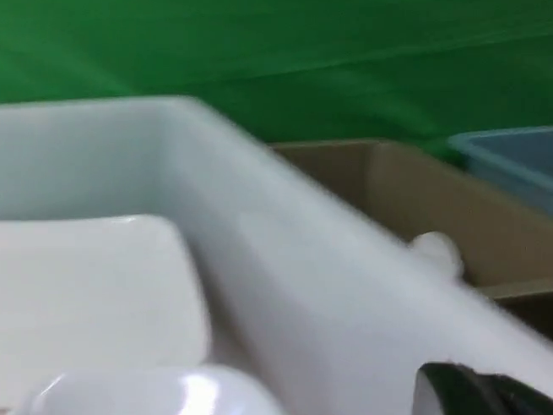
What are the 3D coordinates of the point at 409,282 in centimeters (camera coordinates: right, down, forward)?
(6.0, 3.4, 35.7)

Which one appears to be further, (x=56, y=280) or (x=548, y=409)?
(x=56, y=280)

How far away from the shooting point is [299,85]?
2.320 ft

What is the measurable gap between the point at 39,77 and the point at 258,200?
236 mm

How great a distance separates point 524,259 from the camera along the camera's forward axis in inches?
23.67

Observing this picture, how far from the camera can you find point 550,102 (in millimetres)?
836

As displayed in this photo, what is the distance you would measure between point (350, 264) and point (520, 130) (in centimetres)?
47.7

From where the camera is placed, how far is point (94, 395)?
1.154 feet

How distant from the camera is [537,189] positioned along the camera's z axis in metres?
0.691

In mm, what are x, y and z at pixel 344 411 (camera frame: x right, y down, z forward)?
(36, 108, 411)

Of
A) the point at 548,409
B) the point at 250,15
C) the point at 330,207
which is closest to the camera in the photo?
the point at 548,409

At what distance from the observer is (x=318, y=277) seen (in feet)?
1.404

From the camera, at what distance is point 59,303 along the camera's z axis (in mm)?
507

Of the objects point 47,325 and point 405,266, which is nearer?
point 405,266

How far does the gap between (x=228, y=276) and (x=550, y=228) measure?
0.776ft

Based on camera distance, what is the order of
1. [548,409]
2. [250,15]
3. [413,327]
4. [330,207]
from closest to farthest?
[548,409]
[413,327]
[330,207]
[250,15]

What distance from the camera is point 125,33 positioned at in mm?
621

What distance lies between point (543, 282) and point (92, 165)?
0.346 meters

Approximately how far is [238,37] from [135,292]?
257mm

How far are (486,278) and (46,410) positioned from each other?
406mm

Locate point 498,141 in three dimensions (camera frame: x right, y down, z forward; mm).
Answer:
(220, -66, 798)

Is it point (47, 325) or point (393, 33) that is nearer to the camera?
point (47, 325)

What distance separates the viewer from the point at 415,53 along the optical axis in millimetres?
746
